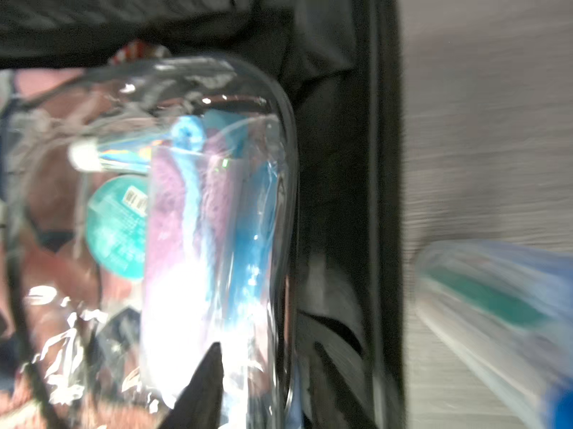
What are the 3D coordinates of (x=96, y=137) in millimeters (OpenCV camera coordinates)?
(-110, -42, 132)

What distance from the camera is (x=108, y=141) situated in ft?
0.427

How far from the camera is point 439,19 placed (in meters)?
0.186

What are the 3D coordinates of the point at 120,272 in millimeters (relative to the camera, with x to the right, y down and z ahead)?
(-104, 34, 143)

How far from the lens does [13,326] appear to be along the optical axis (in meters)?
0.144

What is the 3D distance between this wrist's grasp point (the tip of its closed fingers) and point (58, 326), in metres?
0.150

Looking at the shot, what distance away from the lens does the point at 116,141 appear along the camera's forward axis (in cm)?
12.9

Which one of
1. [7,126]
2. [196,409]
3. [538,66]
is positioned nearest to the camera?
[196,409]

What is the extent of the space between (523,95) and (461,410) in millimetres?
223

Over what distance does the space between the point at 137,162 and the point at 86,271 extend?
0.080 metres

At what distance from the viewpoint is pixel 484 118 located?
18.5 cm

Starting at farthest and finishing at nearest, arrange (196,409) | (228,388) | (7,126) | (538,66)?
1. (538,66)
2. (7,126)
3. (228,388)
4. (196,409)

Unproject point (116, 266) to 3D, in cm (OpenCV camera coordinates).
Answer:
(-10.6, 3.0, 14.3)

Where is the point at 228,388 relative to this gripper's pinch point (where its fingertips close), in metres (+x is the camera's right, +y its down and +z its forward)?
(-0.020, 0.026, 0.018)

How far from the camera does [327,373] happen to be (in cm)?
8.7

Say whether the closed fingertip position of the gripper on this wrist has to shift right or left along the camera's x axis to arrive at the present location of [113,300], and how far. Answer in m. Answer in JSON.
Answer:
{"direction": "left", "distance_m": 0.103}

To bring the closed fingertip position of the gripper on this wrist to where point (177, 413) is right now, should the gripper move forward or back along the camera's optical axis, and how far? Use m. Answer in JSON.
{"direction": "back", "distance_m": 0.035}

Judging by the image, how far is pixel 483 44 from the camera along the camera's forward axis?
0.603ft

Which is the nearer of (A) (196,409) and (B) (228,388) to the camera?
(A) (196,409)

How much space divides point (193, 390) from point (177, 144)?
0.311 feet

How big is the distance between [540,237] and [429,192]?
0.080 metres

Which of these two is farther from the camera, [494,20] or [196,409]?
[494,20]

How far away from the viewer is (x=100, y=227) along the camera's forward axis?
0.456 ft

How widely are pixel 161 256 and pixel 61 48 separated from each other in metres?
0.149

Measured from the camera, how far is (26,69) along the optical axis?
0.151 m

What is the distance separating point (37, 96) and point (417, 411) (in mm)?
344
